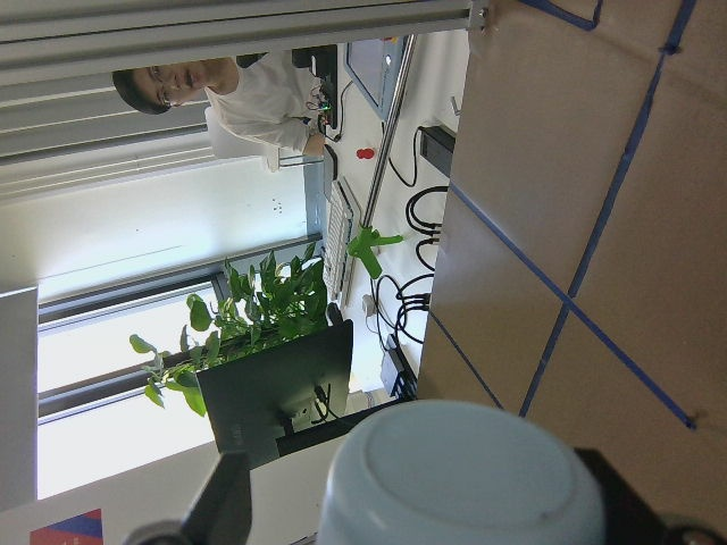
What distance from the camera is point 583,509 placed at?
3.91 inches

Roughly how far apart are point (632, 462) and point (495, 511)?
0.51 m

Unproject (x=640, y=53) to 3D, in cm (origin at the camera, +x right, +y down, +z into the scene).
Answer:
(20.7, -16.5, 39.7)

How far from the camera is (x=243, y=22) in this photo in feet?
1.45

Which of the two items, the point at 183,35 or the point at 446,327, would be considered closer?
the point at 183,35

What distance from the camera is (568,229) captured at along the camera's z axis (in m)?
0.52

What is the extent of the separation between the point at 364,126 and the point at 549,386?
0.68m

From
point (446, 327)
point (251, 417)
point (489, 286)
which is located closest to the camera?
point (489, 286)

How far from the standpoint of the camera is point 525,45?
50.5 centimetres

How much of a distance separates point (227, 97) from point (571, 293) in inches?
49.69

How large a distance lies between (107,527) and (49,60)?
8.172 ft

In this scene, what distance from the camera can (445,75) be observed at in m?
0.77

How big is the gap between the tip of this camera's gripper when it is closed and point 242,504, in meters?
0.05

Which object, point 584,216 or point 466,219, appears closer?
point 584,216

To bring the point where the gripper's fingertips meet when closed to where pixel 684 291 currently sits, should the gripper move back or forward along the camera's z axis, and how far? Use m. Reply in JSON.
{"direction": "forward", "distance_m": 0.255}

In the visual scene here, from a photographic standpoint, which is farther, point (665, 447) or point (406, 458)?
point (665, 447)

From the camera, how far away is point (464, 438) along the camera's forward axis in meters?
0.12

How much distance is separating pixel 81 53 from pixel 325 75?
0.83 meters

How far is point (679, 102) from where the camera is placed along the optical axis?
0.38m

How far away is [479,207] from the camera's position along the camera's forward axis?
0.65 m

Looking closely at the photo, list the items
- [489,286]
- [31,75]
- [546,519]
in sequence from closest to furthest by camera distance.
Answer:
[546,519] → [31,75] → [489,286]

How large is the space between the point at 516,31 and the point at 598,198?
18.3 centimetres

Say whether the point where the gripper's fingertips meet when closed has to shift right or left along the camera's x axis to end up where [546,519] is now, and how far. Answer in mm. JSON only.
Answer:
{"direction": "right", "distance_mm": 21}

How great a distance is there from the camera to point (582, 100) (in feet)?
1.51

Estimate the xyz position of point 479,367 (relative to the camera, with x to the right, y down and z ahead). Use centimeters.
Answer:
(16.3, 13.6, 75.8)

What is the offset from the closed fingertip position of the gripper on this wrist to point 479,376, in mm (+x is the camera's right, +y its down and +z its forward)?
(153, 93, 606)

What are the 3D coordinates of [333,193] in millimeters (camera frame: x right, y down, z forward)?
(-82, -199, 1330)
